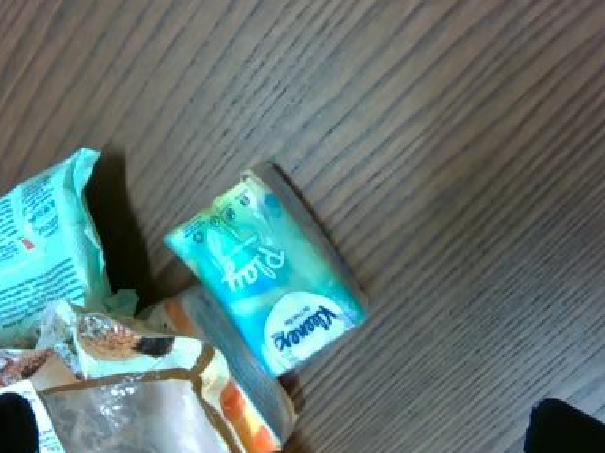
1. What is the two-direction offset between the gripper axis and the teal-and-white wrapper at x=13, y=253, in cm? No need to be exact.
left: 12 cm, then down: 3 cm
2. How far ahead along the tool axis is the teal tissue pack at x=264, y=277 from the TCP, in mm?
102 mm
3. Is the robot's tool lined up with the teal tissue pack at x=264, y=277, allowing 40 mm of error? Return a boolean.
true
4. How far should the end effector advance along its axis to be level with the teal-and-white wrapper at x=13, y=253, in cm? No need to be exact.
13 cm
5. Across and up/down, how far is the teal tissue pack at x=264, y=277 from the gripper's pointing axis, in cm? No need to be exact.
left: 1 cm, then down: 3 cm
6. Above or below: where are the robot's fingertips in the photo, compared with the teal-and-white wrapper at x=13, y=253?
below
